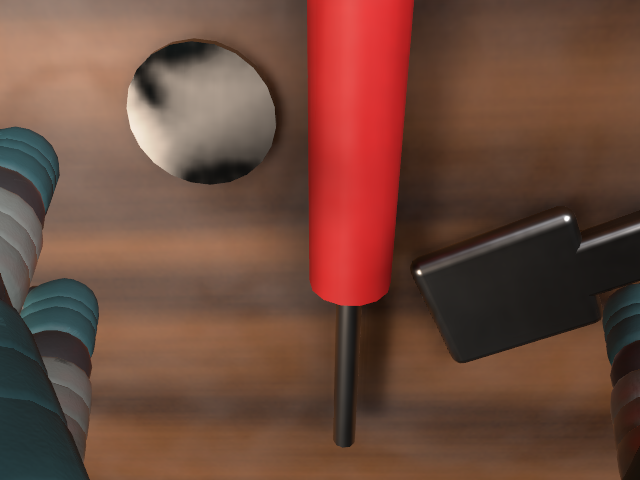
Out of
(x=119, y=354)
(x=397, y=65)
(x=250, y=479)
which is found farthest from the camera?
(x=250, y=479)

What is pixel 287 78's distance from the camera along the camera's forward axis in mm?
155

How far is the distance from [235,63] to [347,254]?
57 millimetres

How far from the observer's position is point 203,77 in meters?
0.152

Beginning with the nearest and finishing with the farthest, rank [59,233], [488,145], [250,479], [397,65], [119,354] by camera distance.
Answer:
[397,65]
[488,145]
[59,233]
[119,354]
[250,479]

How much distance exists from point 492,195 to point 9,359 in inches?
5.48

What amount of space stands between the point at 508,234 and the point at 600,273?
0.102 ft

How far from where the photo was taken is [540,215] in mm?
169

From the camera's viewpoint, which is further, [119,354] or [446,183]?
[119,354]

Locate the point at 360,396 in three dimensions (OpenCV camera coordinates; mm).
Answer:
(15, 57, 217)

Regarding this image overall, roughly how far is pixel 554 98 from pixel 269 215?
8.5 centimetres

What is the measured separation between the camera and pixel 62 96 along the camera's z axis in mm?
160

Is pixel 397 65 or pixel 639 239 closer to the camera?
pixel 397 65

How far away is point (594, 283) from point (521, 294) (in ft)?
0.070

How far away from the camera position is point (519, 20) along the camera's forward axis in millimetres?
145

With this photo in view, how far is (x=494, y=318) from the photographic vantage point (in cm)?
18.5

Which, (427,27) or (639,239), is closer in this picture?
(427,27)

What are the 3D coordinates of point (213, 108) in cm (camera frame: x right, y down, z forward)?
(-2.8, -3.5, 15.7)

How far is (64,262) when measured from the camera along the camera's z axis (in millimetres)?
189

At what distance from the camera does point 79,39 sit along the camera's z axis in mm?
151

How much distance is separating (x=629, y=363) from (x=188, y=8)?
0.417ft

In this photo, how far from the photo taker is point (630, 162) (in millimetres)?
164

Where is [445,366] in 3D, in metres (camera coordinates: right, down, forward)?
(0.044, 0.044, 0.207)
